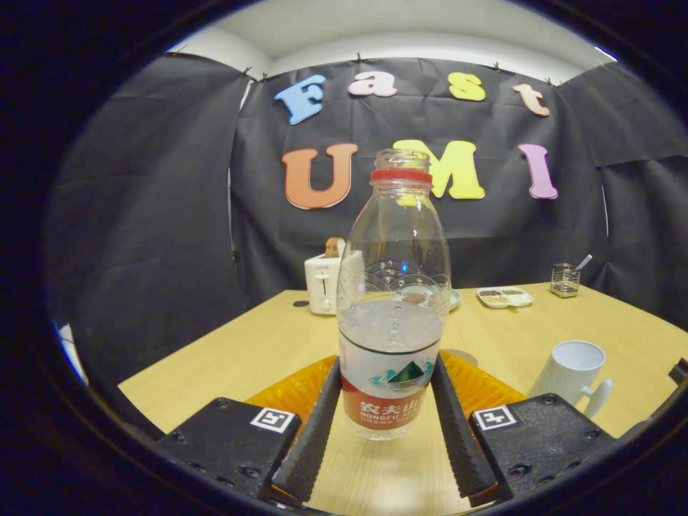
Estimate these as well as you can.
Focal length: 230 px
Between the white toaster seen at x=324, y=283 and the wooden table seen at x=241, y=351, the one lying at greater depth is the white toaster.
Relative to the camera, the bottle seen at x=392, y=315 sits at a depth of 9.3cm.
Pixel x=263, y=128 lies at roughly 88.1cm from the camera.
